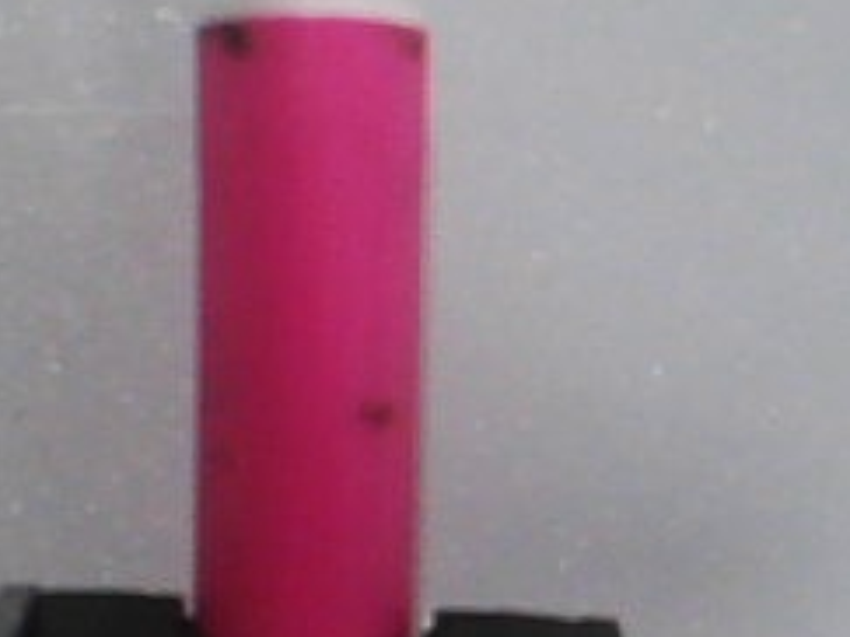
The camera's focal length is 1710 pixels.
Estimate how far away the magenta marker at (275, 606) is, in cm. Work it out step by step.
Physical size ≈ 1.4 cm
Opposite edges: (197, 606), (413, 608)
Size in pixels = √((413 − 197)² + (608 − 606)²) = 216 px
Distance = focal length × physical size / size in pixels = 1710 × 1.4 / 216 = 11.1 cm
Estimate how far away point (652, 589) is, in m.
0.125
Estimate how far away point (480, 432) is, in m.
0.123
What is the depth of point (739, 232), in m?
0.122
